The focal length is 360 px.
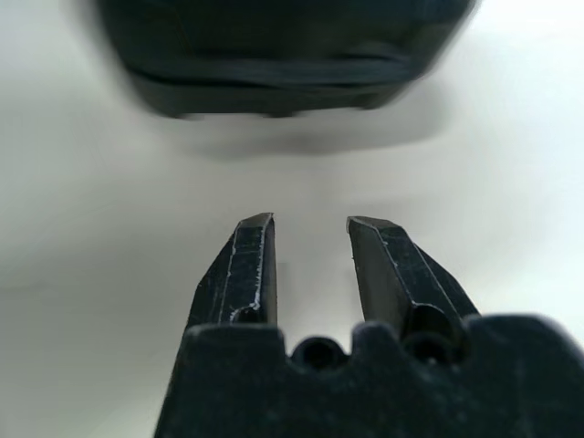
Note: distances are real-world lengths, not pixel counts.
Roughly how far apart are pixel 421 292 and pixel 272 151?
0.091 metres

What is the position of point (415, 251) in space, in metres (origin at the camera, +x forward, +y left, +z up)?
(0.074, -0.026, -0.007)

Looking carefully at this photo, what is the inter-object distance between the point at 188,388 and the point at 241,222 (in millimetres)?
54

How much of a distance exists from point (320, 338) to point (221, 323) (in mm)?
17

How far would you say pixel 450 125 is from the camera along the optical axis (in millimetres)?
170

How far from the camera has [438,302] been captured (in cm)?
6.4

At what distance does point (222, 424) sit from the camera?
0.048 metres

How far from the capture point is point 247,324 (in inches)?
2.50

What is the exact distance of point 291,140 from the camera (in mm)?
146

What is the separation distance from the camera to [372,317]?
81 mm

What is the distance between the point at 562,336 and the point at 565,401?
0.046ft

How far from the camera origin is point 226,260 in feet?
0.238

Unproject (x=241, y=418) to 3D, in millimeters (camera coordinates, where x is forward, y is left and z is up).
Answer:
(49, 6, -27)

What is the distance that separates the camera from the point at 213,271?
70 millimetres

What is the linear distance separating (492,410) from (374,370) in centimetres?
1.6

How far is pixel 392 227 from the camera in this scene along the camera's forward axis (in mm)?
83

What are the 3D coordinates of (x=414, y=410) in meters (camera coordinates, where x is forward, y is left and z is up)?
(0.048, -0.017, -0.026)
